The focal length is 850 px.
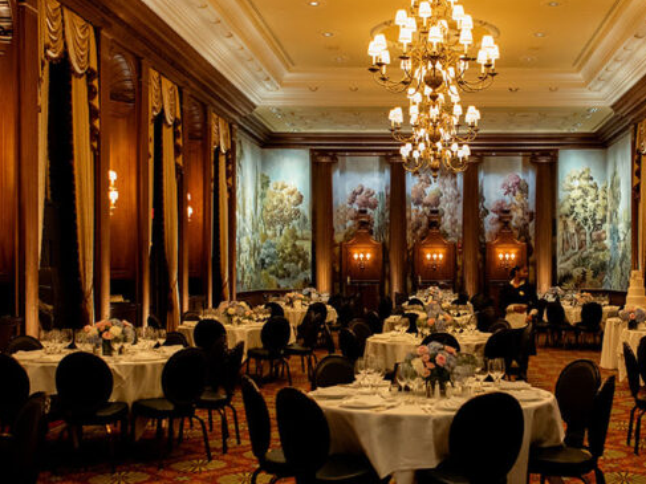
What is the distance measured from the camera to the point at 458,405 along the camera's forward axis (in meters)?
4.79

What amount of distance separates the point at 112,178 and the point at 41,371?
6.49 m

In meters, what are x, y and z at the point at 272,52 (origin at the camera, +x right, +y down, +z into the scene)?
(-0.85, -3.37, 15.46)

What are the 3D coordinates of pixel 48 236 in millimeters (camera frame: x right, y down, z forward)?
(-3906, -65, 12928)

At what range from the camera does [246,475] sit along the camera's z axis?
21.4ft

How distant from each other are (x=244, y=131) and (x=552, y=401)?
1462 cm

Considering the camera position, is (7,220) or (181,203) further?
(181,203)

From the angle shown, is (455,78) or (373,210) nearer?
(455,78)

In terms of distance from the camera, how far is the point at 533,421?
4.78 meters

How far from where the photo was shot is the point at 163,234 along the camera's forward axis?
43.6 ft

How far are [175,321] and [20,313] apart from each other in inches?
195

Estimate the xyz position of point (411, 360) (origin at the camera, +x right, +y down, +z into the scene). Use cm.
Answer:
(55, 72, 513)

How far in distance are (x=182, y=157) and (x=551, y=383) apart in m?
6.84

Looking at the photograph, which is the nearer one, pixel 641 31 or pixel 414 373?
pixel 414 373

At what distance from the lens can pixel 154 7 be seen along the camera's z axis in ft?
38.1

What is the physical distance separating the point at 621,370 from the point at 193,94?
8.26m

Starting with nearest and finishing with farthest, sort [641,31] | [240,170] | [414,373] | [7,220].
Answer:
[414,373] < [7,220] < [641,31] < [240,170]

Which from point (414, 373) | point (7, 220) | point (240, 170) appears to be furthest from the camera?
point (240, 170)

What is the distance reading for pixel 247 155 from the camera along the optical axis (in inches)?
761

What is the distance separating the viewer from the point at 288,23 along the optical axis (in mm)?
13703

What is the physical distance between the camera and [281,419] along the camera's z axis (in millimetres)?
4503

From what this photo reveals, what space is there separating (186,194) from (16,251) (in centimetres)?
566

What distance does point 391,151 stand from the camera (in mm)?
20354
